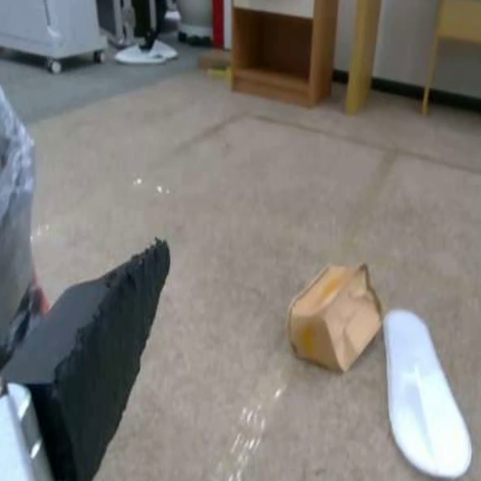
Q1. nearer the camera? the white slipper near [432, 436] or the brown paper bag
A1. white slipper

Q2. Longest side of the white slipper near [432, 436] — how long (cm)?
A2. 24.8

